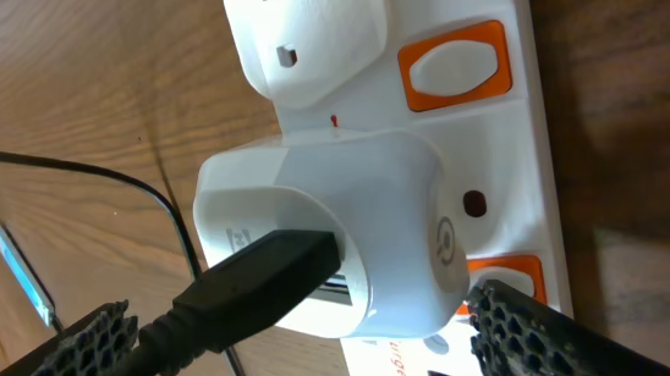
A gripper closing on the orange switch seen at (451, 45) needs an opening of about 1.5 centimeters.
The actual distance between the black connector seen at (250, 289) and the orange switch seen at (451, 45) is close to 6.7 centimeters.
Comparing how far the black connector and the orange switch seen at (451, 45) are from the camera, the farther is the orange switch.
